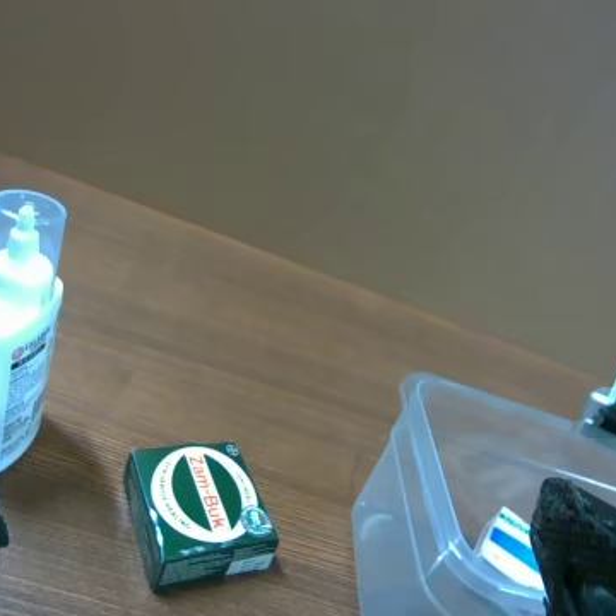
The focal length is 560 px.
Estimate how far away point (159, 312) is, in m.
0.452
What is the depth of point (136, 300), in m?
0.454
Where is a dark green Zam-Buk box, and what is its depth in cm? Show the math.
Pixel: (206, 531)
Endpoints: (187, 445), (214, 578)
Apparent size = √((214 − 187)² + (578 − 445)²) = 136 px
Physical size ≈ 6.6 cm
Distance from the camera = focal length × physical size / apparent size = 560 × 6.6 / 136 = 27.2 cm
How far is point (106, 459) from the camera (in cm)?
30.8
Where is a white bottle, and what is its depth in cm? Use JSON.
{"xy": [12, 308], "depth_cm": 22.9}
